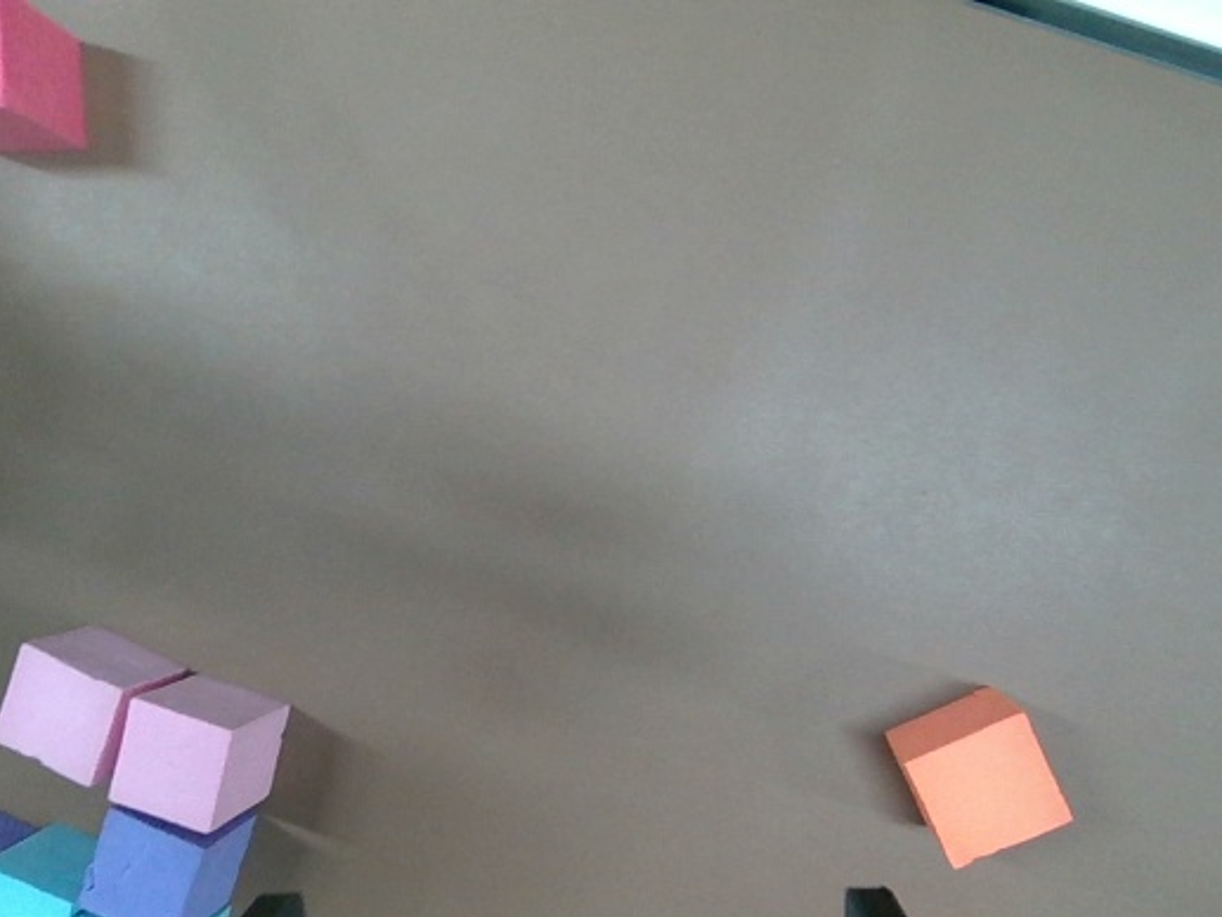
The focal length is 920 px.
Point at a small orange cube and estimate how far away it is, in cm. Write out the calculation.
Position in the image: (972, 757)
Opposite edges: (947, 706), (1011, 846)
Size in the image = √((1011 - 947)² + (846 - 706)²) = 154 px
Real size ≈ 7.5 cm
Depth = focal length × real size / size in the image = 920 × 7.5 / 154 = 44.8 cm
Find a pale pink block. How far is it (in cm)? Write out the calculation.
Position in the image: (74, 684)
Opposite edges: (49, 766), (117, 634)
Size in the image = √((117 - 49)² + (766 - 634)²) = 148 px
Real size ≈ 8.2 cm
Depth = focal length × real size / size in the image = 920 × 8.2 / 148 = 51.0 cm
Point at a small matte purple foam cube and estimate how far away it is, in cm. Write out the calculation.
Position in the image: (157, 875)
Opposite edges: (98, 841), (235, 887)
Size in the image = √((235 - 98)² + (887 - 841)²) = 145 px
Real size ≈ 8.2 cm
Depth = focal length × real size / size in the image = 920 × 8.2 / 145 = 52.0 cm
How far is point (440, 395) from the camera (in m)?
0.51
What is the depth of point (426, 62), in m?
0.49
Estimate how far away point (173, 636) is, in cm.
54.1
